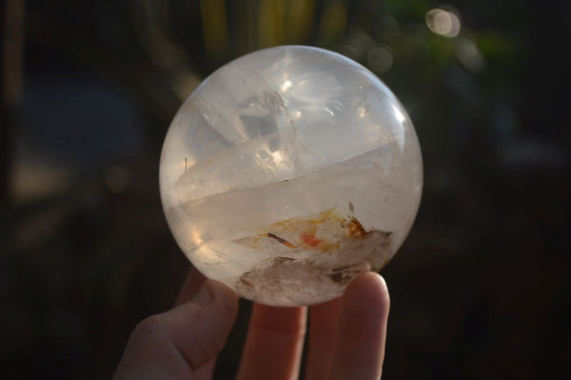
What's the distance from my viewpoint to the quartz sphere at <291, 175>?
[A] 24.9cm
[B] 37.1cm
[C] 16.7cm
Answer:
A
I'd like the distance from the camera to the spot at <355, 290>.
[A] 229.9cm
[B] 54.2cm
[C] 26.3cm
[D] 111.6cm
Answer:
C
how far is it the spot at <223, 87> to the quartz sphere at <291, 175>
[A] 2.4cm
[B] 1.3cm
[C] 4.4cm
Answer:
C
